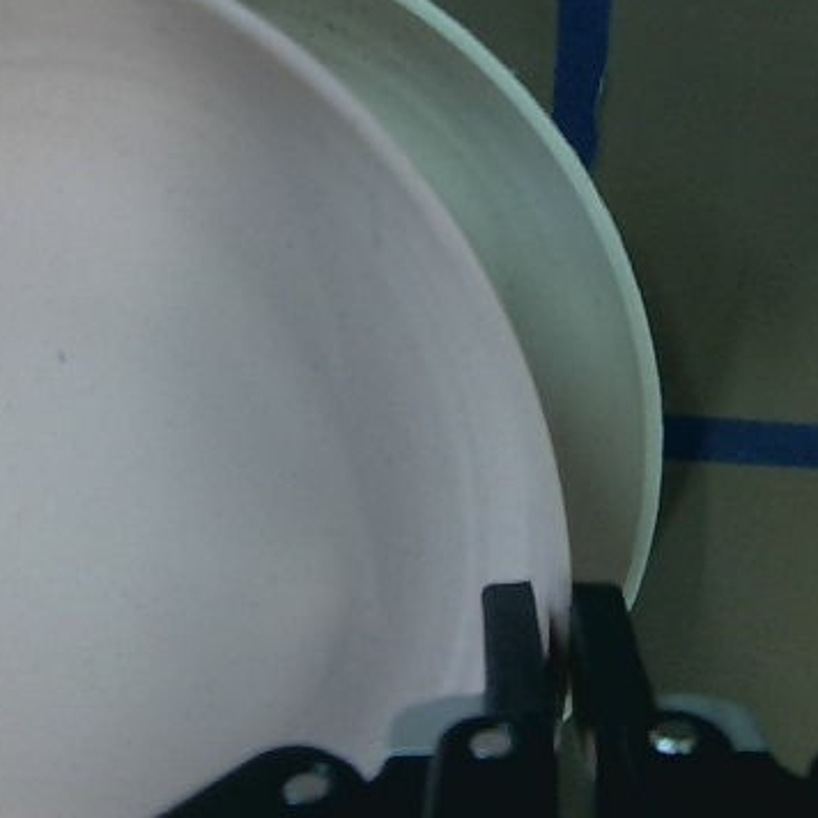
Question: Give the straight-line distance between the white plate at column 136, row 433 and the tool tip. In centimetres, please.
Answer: The white plate at column 136, row 433 is 8.1cm away.

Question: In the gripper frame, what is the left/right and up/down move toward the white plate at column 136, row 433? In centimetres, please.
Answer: The gripper should go 7.1cm left and 2.5cm up.

